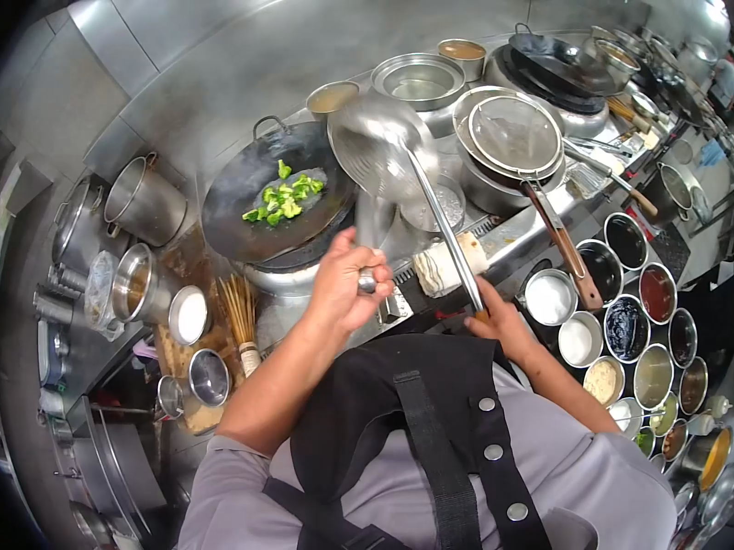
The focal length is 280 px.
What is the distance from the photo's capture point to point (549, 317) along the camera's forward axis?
0.500m

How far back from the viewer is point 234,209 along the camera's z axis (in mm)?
666

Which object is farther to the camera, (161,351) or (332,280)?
(161,351)

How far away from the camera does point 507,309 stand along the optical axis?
377 mm

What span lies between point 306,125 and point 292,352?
668 mm

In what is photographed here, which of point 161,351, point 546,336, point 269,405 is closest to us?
point 269,405

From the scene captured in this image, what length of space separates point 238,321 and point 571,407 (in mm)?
715

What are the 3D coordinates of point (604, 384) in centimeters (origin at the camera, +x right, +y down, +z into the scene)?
(52.4, 25.3, 42.9)

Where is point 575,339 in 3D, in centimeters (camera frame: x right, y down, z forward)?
(45.9, 14.7, 49.0)

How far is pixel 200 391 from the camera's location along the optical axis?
61.2 cm

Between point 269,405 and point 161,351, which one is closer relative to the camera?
point 269,405

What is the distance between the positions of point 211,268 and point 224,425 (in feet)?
1.934

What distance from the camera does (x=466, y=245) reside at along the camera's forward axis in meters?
0.586

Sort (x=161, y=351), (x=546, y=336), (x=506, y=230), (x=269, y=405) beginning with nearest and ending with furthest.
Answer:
(x=269, y=405) < (x=546, y=336) < (x=506, y=230) < (x=161, y=351)

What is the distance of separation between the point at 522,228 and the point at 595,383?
0.429 m

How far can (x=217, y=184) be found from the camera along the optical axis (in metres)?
0.658

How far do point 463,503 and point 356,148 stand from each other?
558 mm

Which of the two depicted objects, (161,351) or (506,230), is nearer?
(506,230)

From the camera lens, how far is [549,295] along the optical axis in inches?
20.20

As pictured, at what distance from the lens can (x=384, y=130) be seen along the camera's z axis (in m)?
0.430

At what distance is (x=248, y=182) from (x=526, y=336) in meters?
0.742

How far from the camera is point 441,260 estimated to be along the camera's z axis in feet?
1.923

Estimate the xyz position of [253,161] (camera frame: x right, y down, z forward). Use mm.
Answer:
(-329, -319, 715)
